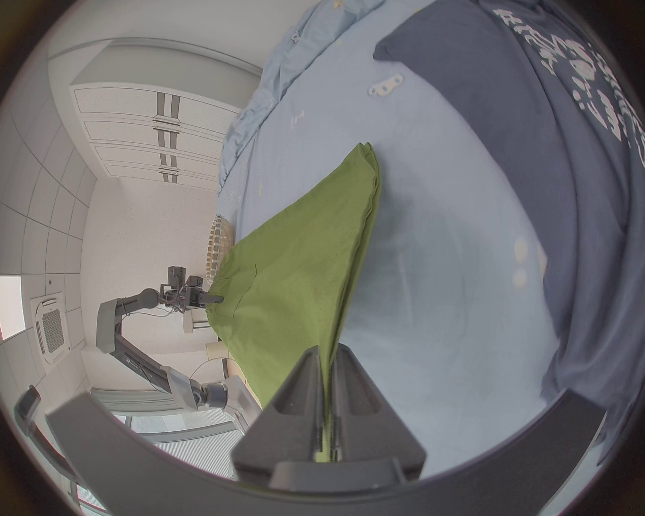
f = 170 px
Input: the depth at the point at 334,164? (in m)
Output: Roughly 0.223 m.
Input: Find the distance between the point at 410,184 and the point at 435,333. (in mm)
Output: Roughly 131 mm.
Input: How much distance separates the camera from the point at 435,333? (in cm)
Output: Roughly 11.8 cm.
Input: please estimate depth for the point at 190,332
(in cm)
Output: Roughly 266.5 cm.
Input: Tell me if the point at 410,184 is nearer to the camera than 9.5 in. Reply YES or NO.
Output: YES.
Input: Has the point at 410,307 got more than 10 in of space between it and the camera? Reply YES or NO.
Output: NO.
